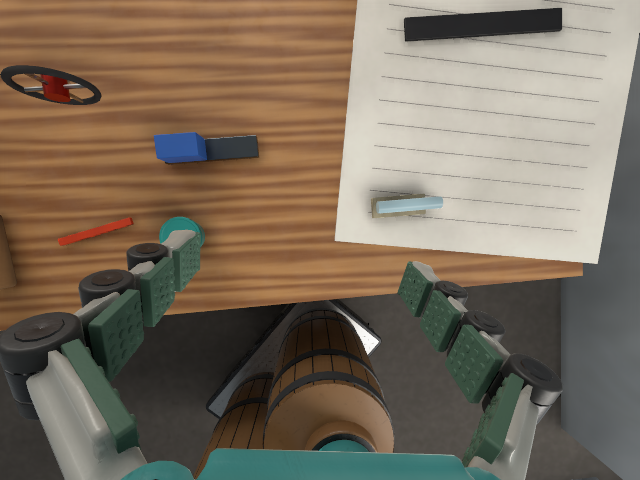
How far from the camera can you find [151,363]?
142.6 cm

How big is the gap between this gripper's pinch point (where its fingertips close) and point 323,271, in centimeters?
52.1

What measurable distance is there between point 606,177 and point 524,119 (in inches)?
10.49

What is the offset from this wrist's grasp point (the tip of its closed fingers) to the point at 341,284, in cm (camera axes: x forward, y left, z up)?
(52.1, -6.3, -10.1)

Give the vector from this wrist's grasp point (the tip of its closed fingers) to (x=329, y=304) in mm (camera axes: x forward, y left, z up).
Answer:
(1121, -54, -301)

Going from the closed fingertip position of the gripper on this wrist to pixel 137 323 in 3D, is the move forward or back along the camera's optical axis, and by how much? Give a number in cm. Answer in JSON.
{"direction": "back", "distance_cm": 6.0}

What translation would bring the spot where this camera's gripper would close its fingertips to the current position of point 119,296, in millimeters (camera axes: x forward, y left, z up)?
(-66, 56, -4)

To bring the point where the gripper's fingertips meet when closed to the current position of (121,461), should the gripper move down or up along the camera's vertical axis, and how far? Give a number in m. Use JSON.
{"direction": "down", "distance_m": 0.028}

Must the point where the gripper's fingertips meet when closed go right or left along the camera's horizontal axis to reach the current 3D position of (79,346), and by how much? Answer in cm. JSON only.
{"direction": "left", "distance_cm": 5.1}

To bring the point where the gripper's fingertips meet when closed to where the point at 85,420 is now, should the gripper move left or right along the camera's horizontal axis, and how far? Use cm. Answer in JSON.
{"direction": "left", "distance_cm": 3.8}

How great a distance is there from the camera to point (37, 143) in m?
0.614

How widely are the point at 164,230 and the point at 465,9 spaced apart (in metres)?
0.877

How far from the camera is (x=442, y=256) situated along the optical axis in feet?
2.209

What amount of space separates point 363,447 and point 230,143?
0.819 metres

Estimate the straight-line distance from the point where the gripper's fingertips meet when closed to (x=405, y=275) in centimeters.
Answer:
5.8

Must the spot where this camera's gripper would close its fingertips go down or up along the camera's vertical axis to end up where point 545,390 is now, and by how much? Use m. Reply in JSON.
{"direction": "down", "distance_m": 0.031}

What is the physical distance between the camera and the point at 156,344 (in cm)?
141.8

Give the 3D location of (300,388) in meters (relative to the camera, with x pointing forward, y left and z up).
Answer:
(0.699, 0.052, -0.399)

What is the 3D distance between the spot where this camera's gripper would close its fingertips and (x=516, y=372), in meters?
0.100

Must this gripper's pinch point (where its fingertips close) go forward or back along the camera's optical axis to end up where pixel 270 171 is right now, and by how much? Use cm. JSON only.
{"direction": "forward", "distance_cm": 49.0}
